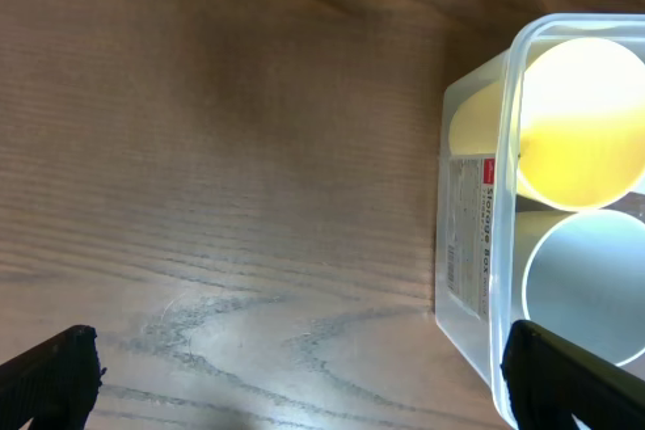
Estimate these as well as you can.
How far should the hand move laterally to line up with the label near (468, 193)?
1: right: 93 millimetres 2: left: 93 millimetres

1

Straight-line distance, gripper fingertips to the yellow cup near (591, 104)?
1: 391 millimetres 2: 211 millimetres

2

Along the gripper's pointing direction, how far is the fingertip plane from the label?
1: 216 millimetres 2: 132 millimetres

2

